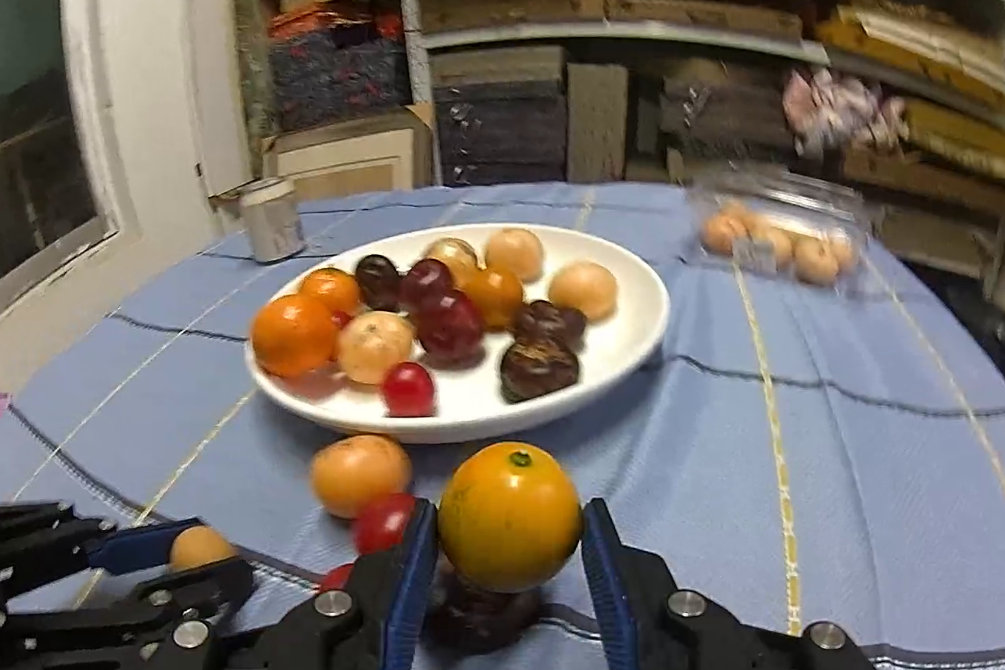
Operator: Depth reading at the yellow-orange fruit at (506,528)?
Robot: It's roughly 108 millimeters from the lens.
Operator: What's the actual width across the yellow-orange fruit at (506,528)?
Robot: Just about 37 millimeters.
